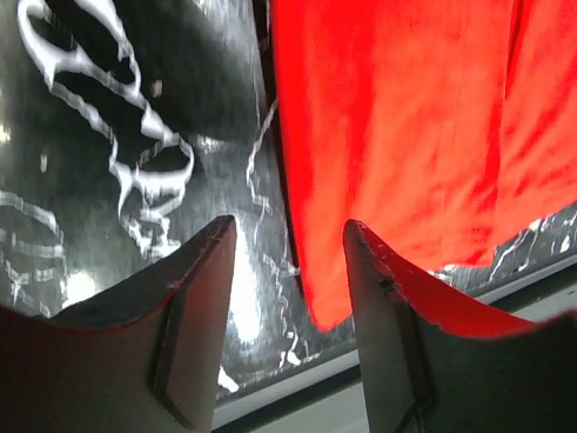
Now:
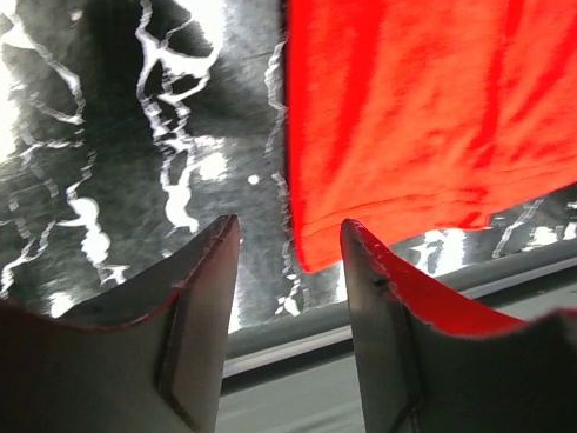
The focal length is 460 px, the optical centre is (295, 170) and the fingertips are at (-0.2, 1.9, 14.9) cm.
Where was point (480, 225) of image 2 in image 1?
[482, 261]
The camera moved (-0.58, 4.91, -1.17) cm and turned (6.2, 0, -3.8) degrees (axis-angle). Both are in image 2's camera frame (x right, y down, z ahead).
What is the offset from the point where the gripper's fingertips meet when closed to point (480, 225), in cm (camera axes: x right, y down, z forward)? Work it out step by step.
Match in image 1: (482, 261)
Lens distortion: small
With the camera's turn undone = (482, 261) rotated by (-6.2, 0, 3.8) degrees = (479, 327)
Parallax in y = 327 - 225 = 102 px
Pixels from centre = 327 - 170 = 157 px
Depth = (focal length * move down - pixels from centre * move ahead) / parallax = (460 * 4.91 - 157 * (-1.17)) / 102 = (2258.6 - (-183.69)) / 102 = 2442.29 / 102 = 23.9 cm
Right of the camera = (x - centre x) * depth / focal length = (480 - 295) * 23.9 / 460 = 9.6 cm
Down from the camera = (y - centre y) * depth / focal length = (225 - 170) * 23.9 / 460 = 2.9 cm
From the fingertips = (right, down, depth) - fingertips = (9.6, 2.9, 23.9) - (-0.2, 1.9, 14.9) = (9.8, 1.0, 9.0) cm
Would the fingertips close on that exact spot? no
